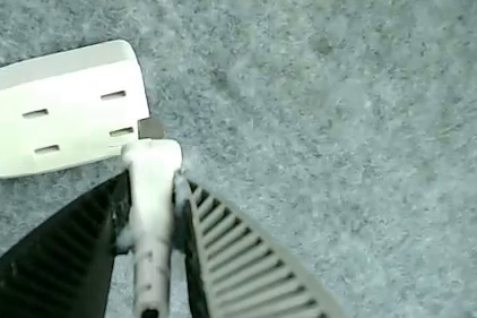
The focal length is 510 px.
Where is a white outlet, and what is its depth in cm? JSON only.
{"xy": [52, 108], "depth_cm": 14.1}
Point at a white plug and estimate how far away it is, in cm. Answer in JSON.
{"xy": [153, 168], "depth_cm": 13.1}
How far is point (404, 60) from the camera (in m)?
0.195
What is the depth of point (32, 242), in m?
0.102
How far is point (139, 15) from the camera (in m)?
0.159
